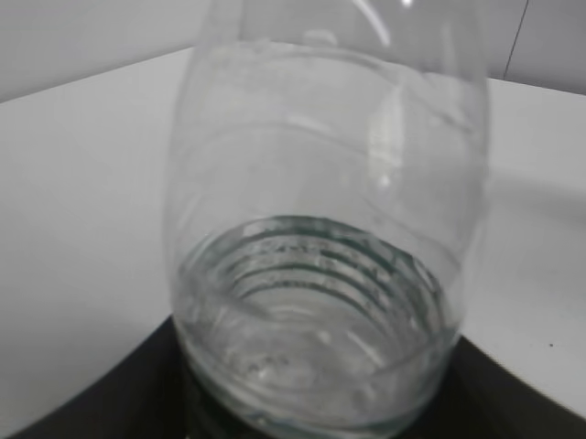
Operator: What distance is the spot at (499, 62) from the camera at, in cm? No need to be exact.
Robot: 55 cm
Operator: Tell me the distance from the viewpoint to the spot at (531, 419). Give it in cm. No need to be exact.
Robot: 7 cm
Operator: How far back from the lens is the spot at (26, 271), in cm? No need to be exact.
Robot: 21 cm
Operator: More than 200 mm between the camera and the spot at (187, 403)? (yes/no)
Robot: no
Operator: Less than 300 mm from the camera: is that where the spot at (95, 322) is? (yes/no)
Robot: yes
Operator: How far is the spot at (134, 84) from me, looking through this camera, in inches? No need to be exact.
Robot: 17 in
